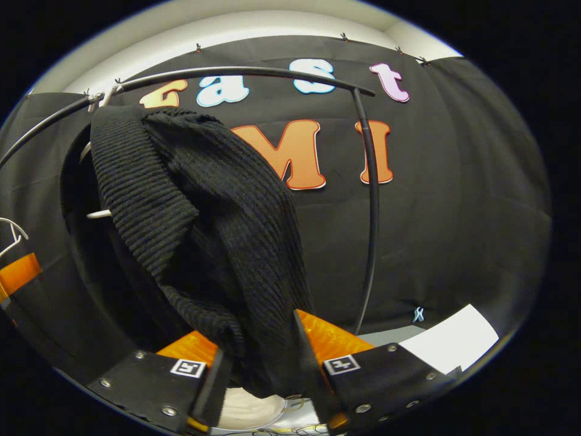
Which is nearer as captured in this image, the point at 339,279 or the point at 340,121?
the point at 340,121

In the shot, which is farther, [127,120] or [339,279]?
[339,279]

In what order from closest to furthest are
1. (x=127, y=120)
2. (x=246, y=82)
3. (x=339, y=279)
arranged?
1. (x=127, y=120)
2. (x=246, y=82)
3. (x=339, y=279)

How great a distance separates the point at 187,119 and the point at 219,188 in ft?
0.20

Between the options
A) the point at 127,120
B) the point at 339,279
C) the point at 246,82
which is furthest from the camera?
the point at 339,279

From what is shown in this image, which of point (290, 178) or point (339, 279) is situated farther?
point (339, 279)

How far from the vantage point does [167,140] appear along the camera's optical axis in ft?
0.30

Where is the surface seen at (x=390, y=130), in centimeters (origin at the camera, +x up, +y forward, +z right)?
(44.3, 70.6, 46.9)

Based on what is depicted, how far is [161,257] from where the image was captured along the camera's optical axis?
0.08 metres

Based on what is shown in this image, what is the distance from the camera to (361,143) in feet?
2.37

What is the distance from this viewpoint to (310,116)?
0.69 meters

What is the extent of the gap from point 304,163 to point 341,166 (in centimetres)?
15.6

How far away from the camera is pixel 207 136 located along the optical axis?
0.09m

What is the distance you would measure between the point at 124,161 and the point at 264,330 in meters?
0.14

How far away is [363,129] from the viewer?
1.019 ft

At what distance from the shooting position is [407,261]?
2.969 feet

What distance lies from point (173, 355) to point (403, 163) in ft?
3.21

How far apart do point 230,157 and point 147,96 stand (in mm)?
1131

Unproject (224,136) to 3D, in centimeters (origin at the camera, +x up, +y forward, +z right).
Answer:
(5.5, 10.0, -3.7)

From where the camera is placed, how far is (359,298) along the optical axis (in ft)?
3.18

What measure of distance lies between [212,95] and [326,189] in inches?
27.91

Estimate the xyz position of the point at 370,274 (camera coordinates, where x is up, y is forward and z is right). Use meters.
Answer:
(-0.141, 0.396, 0.187)

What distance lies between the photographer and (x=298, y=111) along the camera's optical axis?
2.265 ft
